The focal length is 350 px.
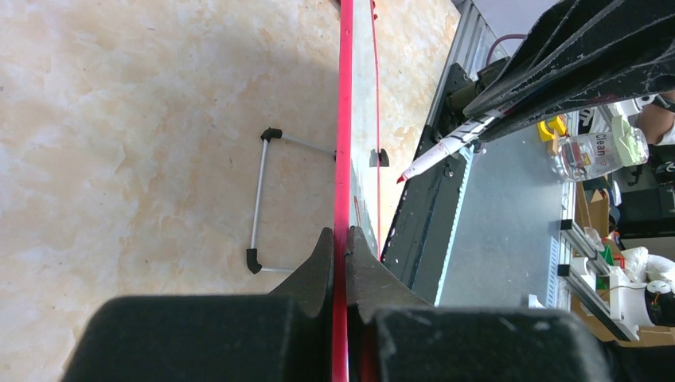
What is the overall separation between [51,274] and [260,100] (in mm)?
245

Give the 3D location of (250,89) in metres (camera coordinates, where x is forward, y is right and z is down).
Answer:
(0.380, -0.103, -0.112)

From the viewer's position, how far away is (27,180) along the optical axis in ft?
0.823

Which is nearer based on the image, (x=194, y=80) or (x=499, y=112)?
(x=499, y=112)

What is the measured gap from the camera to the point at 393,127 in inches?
20.68

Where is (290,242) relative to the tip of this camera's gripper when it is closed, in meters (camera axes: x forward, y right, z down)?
(0.228, -0.057, 0.037)

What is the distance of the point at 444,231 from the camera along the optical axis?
1.813 ft

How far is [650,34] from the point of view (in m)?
0.140

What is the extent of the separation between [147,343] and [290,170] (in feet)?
1.205

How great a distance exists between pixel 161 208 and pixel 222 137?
0.303 ft

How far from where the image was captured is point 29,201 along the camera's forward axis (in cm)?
25.0

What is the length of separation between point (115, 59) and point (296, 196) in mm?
214

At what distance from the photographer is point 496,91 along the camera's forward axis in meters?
0.182

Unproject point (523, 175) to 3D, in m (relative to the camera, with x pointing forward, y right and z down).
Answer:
(0.774, 0.407, -0.035)

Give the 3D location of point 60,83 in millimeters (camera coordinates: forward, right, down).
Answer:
(273, -228, -86)

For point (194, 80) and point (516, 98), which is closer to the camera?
point (516, 98)

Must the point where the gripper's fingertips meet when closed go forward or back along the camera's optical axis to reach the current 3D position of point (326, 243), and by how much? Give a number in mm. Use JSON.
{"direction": "back", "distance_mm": 30}

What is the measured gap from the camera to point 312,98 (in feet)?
1.420

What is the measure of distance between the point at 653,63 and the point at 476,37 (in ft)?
2.274

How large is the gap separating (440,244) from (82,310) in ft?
1.477

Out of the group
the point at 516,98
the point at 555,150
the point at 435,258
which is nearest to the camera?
the point at 516,98

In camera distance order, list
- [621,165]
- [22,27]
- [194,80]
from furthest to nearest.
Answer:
[621,165]
[194,80]
[22,27]

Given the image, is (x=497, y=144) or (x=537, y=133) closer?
(x=497, y=144)

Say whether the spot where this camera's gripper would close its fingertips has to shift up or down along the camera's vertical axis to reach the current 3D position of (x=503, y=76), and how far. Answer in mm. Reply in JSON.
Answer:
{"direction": "up", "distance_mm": 84}

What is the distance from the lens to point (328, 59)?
1.513 ft

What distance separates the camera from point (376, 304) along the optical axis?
0.236 ft

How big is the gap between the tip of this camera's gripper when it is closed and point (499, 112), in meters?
0.109
